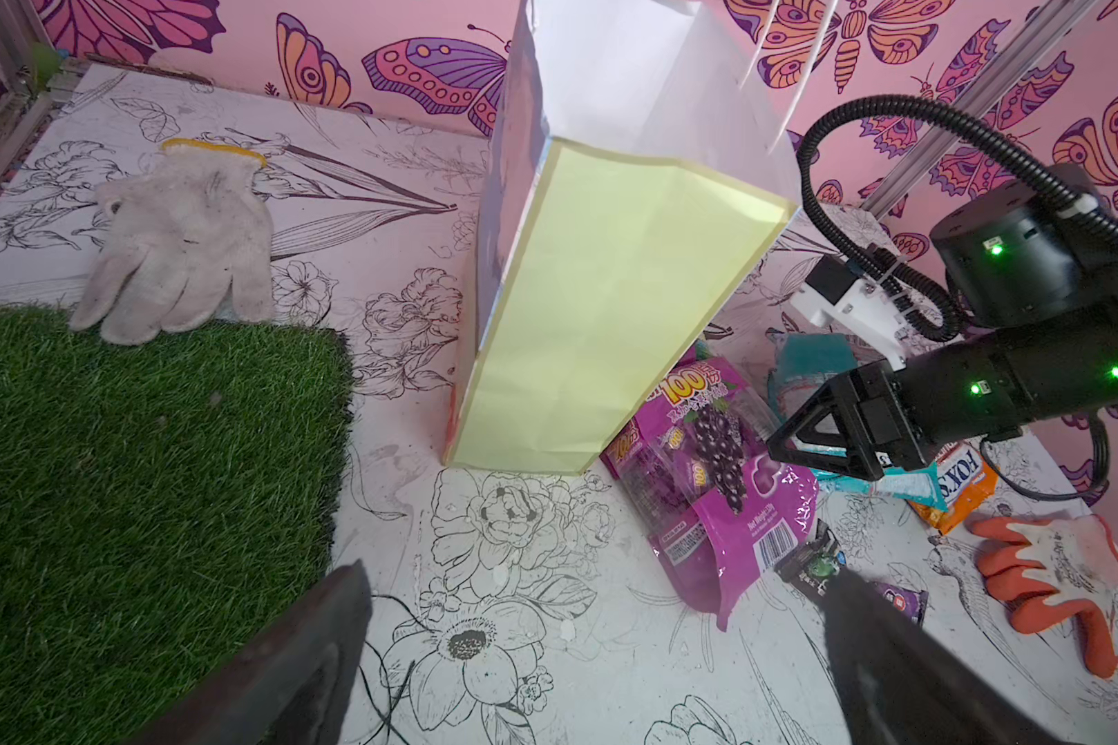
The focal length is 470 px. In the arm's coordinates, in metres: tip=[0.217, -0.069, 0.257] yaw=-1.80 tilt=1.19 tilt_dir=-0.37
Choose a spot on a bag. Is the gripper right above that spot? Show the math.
Bag: pixel (640, 197)
Going straight down, the gripper lands at: (448, 699)
Offset right in the picture ~ 0.019 m
Offset up in the picture ~ 0.129 m
Picture right, in the arm's axes = (cos(yaw), sin(yaw)) = (cos(-1.80), sin(-1.80)) = (-0.227, -0.974)
Picture up, in the arm's axes = (-sin(yaw), cos(yaw)) = (0.974, -0.227)
Move = offset right * picture right + offset up * picture up = 0.019 * (-0.227, -0.974) + 0.129 * (0.974, -0.227) = (0.121, -0.048) m
Goal = tip + move = (0.217, -0.069) + (0.121, -0.048) = (0.338, -0.117) m
Distance to move = sqrt(0.121**2 + (-0.048)**2) = 0.130 m
Lined up (within 0.02 m)? 0.130 >= 0.02, so no
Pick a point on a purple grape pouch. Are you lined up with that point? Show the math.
Purple grape pouch: pixel (727, 505)
Going straight down, the gripper lands at: (448, 699)
Offset right in the picture ~ 0.170 m
Offset up in the picture ~ 0.103 m
Picture right, in the arm's axes = (cos(yaw), sin(yaw)) = (cos(-1.80), sin(-1.80)) = (-0.227, -0.974)
Picture up, in the arm's axes = (-sin(yaw), cos(yaw)) = (0.974, -0.227)
Move = offset right * picture right + offset up * picture up = 0.170 * (-0.227, -0.974) + 0.103 * (0.974, -0.227) = (0.062, -0.189) m
Goal = tip + move = (0.217, -0.069) + (0.062, -0.189) = (0.279, -0.258) m
Distance to move = sqrt(0.062**2 + (-0.189)**2) = 0.199 m
Lined up (within 0.02 m)? 0.199 >= 0.02, so no
